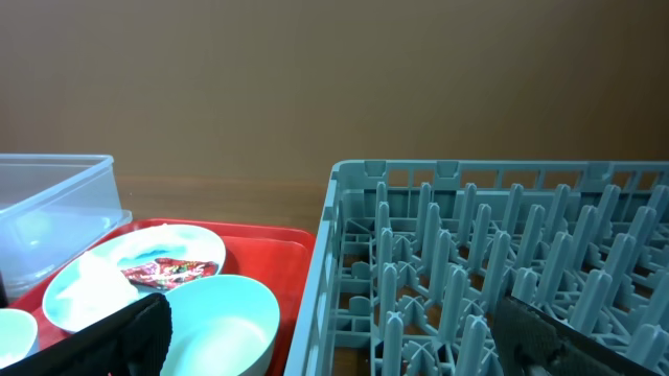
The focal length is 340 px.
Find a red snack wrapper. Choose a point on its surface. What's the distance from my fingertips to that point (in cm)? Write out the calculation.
Where the fingertips would meet: at (330, 311), depth ≈ 9.5 cm
Red snack wrapper: at (163, 273), depth ≈ 39.1 cm
Forward = object depth − fingertip depth = 39.1 − 9.5 = 29.6 cm
Right of the fingertips ≈ -19.4 cm
Down from the fingertips ≈ 6.5 cm
Distance = √(forward² + right² + down²) = √(29.6² + (-19.4)² + 6.5²) = 36.0 cm
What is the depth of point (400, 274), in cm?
36.1
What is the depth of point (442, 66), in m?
0.533
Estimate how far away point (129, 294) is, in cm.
36.2
